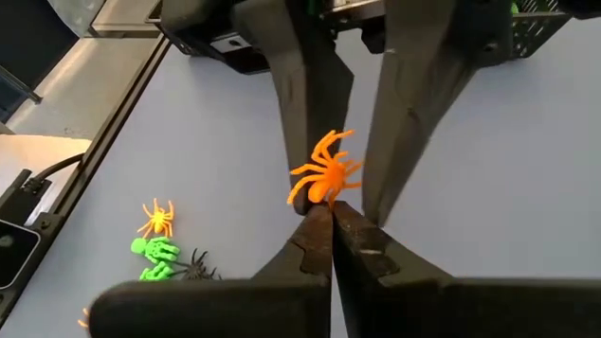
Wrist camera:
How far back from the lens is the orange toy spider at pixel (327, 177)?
Approximately 4.1 inches.
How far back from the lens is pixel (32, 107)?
Approximately 60.9 inches.
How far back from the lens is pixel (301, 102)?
Approximately 4.2 inches.
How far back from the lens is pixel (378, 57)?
Approximately 11.7 inches.
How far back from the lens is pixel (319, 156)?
Approximately 4.2 inches.
